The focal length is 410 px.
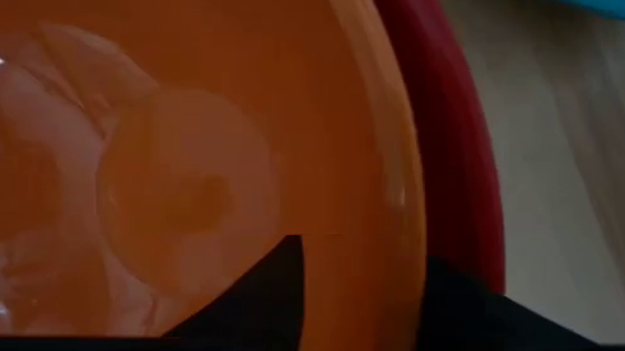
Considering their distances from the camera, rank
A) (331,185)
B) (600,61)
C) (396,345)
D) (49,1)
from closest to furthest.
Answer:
(396,345) → (331,185) → (49,1) → (600,61)

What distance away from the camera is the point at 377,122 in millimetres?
76

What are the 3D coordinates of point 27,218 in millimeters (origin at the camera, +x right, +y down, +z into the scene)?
(-100, 15, 142)

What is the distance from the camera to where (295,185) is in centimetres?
12.4

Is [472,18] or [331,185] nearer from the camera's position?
[331,185]

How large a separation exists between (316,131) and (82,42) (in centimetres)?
8.7

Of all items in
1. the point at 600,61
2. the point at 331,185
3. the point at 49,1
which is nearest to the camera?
the point at 331,185

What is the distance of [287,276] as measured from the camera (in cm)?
8.0

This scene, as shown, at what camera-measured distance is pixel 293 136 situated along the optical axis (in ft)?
0.400

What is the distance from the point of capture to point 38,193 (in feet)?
0.466

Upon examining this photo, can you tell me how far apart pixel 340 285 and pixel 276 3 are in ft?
0.237

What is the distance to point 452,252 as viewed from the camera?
97 mm

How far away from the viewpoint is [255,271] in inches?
3.22

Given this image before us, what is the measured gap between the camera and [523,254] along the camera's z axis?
201 millimetres

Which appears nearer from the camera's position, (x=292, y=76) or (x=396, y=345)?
(x=396, y=345)

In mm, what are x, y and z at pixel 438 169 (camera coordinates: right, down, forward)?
(30, -1, 98)

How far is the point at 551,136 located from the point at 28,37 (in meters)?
0.218

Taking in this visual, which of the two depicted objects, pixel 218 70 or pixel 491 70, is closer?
pixel 218 70

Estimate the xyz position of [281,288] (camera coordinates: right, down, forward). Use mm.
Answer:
(-6, 21, 75)

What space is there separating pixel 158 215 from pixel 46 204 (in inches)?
1.59

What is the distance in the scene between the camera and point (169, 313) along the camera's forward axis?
141 mm

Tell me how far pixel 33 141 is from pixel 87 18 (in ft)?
0.154

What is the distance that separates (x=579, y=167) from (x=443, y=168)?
0.138 m
